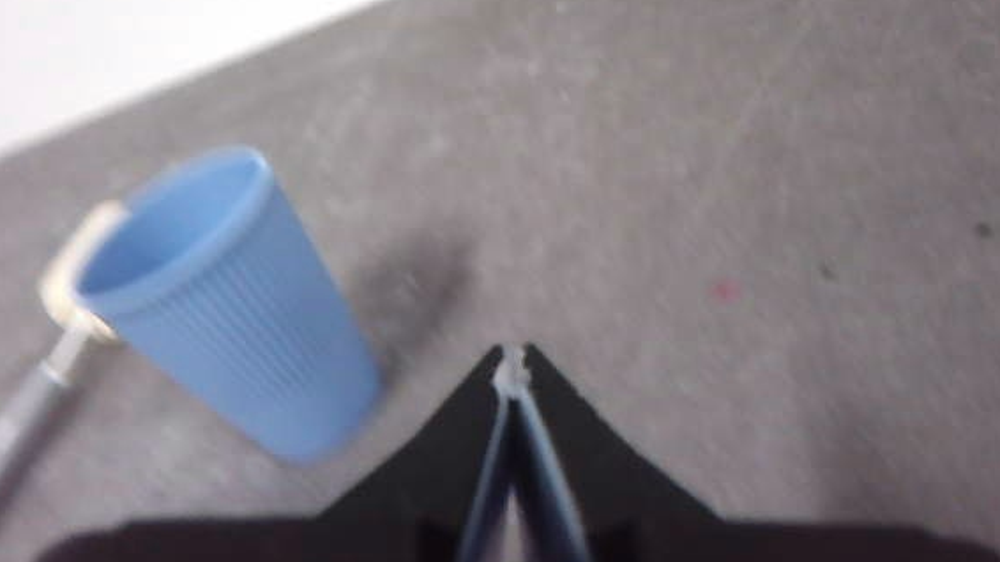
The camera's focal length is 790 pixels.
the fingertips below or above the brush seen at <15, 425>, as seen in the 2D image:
above
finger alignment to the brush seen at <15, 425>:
260 millimetres to the left; 183 millimetres down
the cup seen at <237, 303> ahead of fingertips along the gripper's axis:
131 millimetres
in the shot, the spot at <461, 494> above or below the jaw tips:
below
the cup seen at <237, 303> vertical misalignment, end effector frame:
57 millimetres down
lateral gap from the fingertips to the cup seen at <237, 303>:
95 millimetres to the left
